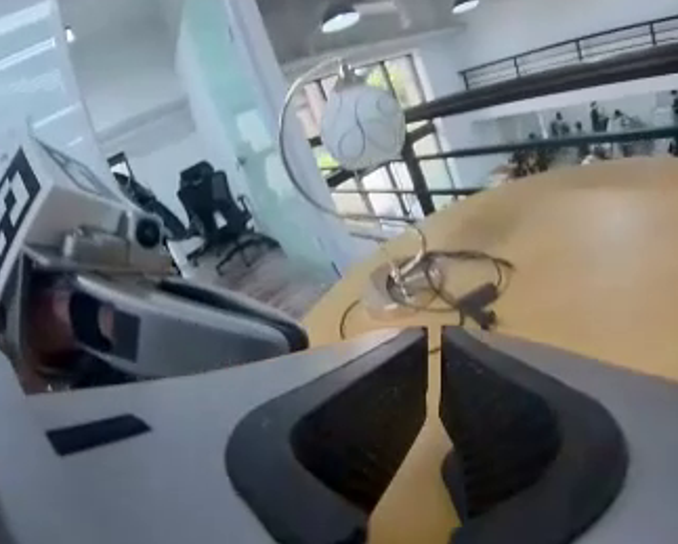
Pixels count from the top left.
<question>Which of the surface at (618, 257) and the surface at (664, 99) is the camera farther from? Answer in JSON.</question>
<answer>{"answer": "surface at (664, 99)"}</answer>
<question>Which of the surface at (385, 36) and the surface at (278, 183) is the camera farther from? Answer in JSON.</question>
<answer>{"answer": "surface at (385, 36)"}</answer>
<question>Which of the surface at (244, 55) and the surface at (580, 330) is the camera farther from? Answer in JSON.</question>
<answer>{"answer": "surface at (244, 55)"}</answer>
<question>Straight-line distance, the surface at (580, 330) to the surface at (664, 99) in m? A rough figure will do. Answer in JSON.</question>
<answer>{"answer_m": 5.7}</answer>
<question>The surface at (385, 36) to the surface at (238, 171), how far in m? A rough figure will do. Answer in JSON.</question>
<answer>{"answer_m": 3.5}</answer>
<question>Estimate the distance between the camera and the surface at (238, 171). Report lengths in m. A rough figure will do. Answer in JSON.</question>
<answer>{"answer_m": 2.7}</answer>
